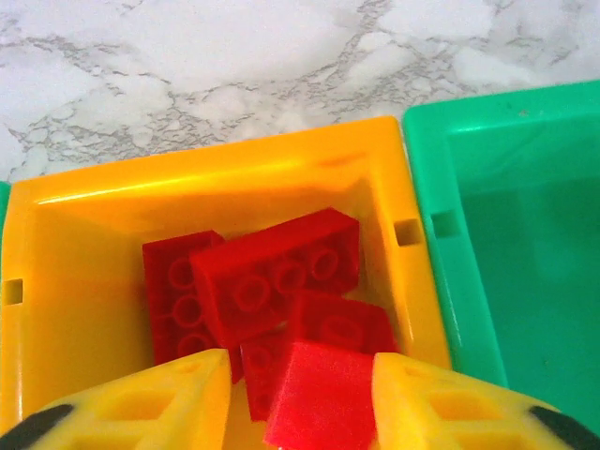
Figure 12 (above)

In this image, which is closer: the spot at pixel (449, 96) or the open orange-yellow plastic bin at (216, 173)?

The open orange-yellow plastic bin at (216, 173).

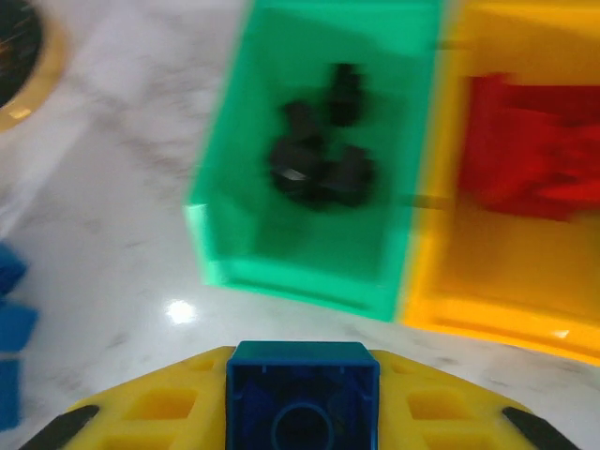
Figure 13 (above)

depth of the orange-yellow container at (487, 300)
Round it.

Close to 7 inches.

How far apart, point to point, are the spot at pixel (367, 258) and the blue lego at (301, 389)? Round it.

The distance is about 7 inches.

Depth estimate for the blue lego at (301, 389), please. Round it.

Roughly 3 inches from the viewpoint.

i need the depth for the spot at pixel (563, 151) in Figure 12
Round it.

Somewhere near 5 inches.

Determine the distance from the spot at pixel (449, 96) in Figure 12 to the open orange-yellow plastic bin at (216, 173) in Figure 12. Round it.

Estimated: 5 inches.

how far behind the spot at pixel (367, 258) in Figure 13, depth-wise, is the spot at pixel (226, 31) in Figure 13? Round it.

That's about 3 inches.

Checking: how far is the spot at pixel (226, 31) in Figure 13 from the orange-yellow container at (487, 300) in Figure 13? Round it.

roughly 12 inches

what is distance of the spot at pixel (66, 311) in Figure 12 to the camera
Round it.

Close to 4 inches.

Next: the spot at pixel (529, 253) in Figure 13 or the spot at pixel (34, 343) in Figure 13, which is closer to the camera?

The spot at pixel (529, 253) in Figure 13 is nearer.

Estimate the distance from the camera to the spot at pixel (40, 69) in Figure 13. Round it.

Looks like 13 inches.

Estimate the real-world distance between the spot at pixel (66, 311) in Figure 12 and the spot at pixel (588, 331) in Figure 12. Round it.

They're about 8 inches apart.

